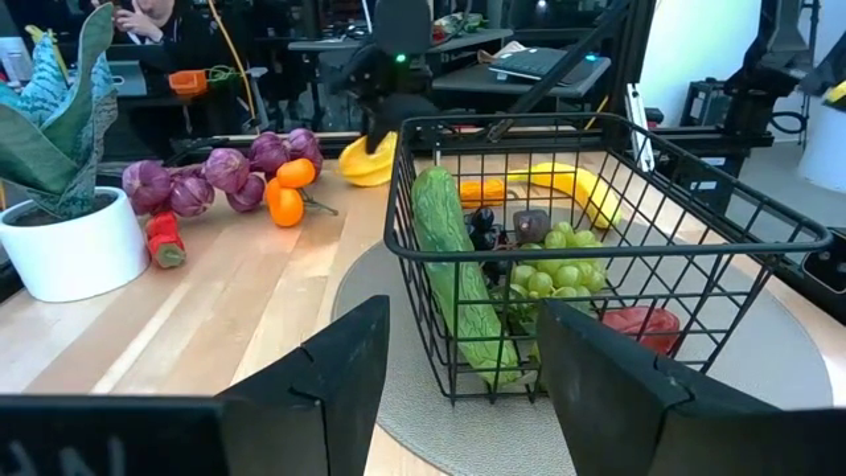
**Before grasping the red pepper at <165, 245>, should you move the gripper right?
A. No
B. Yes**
A

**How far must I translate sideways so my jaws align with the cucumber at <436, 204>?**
Left by 0.004m

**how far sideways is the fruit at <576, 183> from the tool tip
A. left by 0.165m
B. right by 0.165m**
B

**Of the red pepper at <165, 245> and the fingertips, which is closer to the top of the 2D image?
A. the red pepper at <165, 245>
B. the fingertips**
A

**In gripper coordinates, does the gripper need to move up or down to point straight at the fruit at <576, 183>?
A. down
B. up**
A

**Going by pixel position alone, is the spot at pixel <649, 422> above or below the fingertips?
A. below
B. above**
A

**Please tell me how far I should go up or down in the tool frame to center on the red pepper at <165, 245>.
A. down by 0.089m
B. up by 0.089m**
A

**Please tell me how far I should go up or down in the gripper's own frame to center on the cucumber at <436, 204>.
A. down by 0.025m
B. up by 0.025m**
A

